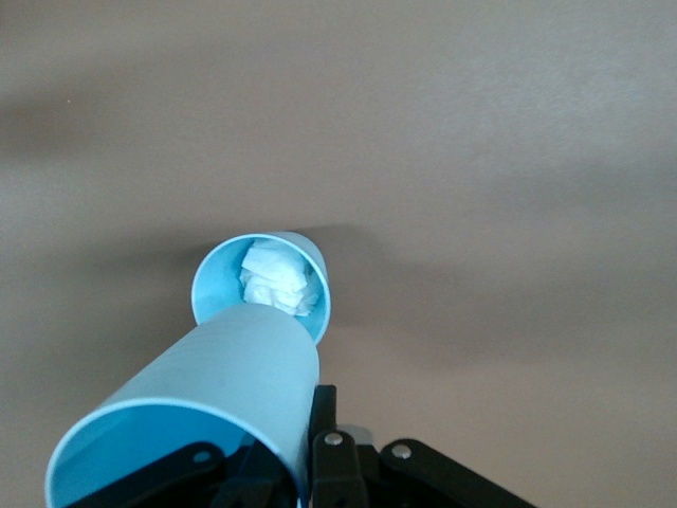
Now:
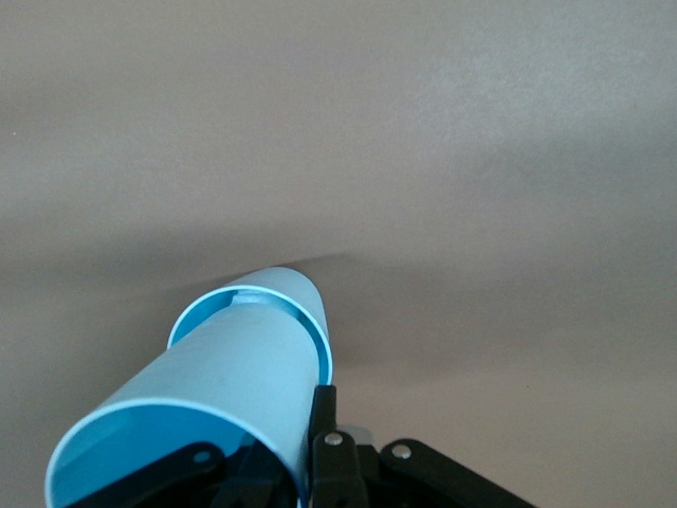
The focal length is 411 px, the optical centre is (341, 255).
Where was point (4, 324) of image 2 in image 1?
[49, 269]
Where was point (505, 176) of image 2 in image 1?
[493, 164]
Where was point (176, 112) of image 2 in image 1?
[210, 92]
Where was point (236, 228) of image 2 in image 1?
[255, 196]
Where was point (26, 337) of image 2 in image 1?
[67, 281]
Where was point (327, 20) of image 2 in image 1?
[345, 19]
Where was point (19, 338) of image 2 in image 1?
[60, 282]
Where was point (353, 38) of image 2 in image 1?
[367, 36]
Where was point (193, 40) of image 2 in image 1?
[228, 30]
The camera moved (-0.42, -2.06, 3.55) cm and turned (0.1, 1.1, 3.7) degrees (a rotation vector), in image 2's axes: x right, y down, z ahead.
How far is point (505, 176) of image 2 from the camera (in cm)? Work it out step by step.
Match in image 1: (493, 164)
Lens distortion: small
With the camera's turn undone = (493, 164) rotated by (-0.1, -1.1, -3.7) degrees = (478, 156)
Shift in x = 478 - 505 = -27 px
Pixels from centre = 478 - 341 = 137 px
Depth = (focal length * move right - pixels from centre * move ahead) / shift = (411 * (-0.42) - 137 * 3.55) / (-27) = (-172.62 - 486.35) / (-27) = -658.97 / (-27) = 24.4 cm
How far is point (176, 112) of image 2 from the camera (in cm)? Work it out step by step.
Match in image 1: (210, 92)
Lens distortion: small
With the camera's turn undone = (210, 92) rotated by (-0.1, -1.1, -3.7) degrees = (191, 101)
Shift in x = 191 - 176 = 15 px
Pixels from centre = 191 - 341 = -150 px
Depth = (focal length * move right - pixels from centre * move ahead) / shift = (411 * (-0.42) - (-150) * 3.55) / 15 = (-172.62 - (-532.5)) / 15 = 359.88 / 15 = 24.0 cm
